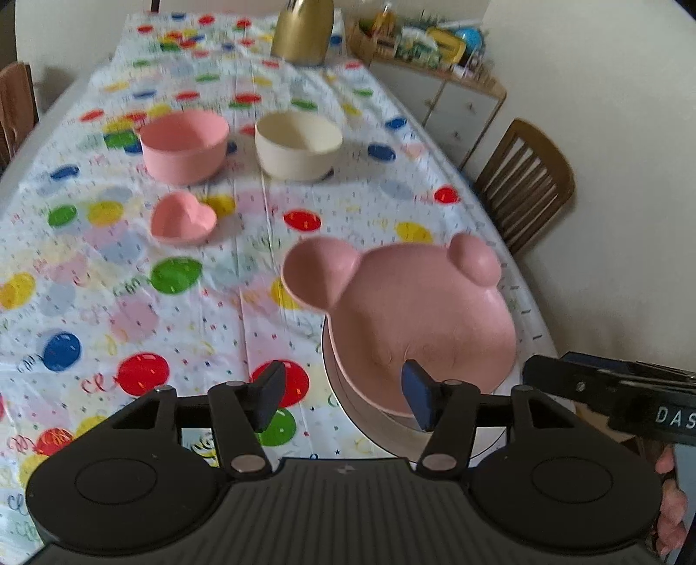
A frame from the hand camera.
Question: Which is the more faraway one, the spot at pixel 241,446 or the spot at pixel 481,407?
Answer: spot at pixel 481,407

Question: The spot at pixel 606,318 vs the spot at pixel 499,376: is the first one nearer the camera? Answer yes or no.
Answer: no

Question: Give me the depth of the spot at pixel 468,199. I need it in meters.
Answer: 0.499

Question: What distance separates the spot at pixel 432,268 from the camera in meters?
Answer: 0.322

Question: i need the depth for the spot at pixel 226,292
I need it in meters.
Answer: 0.290

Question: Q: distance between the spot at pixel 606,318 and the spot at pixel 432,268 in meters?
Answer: 0.889

